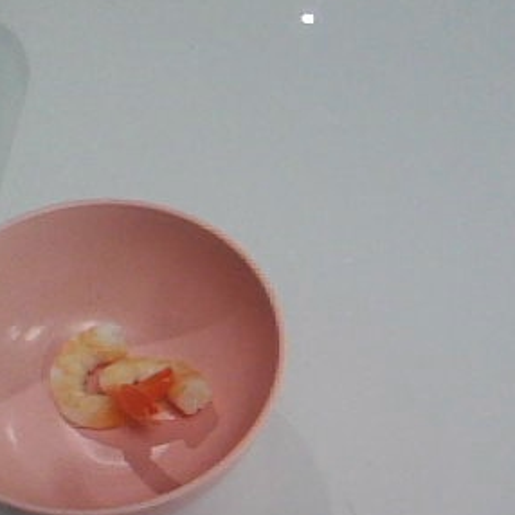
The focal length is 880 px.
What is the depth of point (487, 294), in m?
0.403
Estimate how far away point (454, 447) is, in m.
0.362
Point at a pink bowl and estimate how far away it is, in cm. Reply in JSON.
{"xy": [143, 267], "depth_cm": 36.0}
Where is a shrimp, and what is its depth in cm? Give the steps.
Position in the image: (99, 344)
Edge pixels: (88, 330), (88, 427)
Apparent size = 427 - 330 = 97 px
Physical size ~ 4.0 cm
Distance from the camera = focal length * physical size / apparent size = 880 * 4.0 / 97 = 36.3 cm
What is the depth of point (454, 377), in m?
0.380
